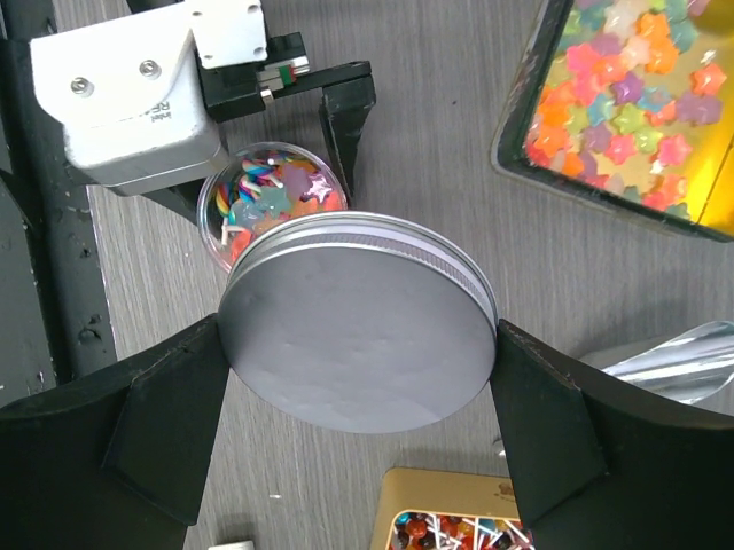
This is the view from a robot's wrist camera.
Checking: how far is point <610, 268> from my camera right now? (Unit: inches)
13.2 in.
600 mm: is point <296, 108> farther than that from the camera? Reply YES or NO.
NO.
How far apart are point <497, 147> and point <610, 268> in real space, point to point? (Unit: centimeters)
12.9 cm.
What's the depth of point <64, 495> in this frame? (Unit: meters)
0.067 m.
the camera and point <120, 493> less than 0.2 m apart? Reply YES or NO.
YES.
